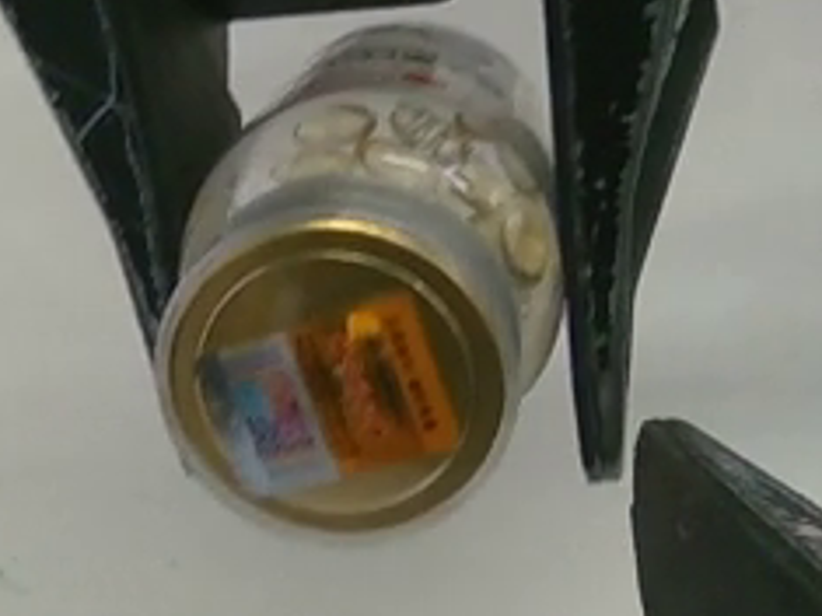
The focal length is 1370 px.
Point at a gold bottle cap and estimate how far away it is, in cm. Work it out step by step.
Position in the image: (334, 348)
Endpoints: (159, 371), (512, 371)
Size in the image = 512 - 159 = 353 px
Actual size ≈ 3.9 cm
Distance = focal length * actual size / size in the image = 1370 * 3.9 / 353 = 15.1 cm
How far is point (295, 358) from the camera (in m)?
0.146
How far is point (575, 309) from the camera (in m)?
0.174
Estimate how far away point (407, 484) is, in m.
0.150
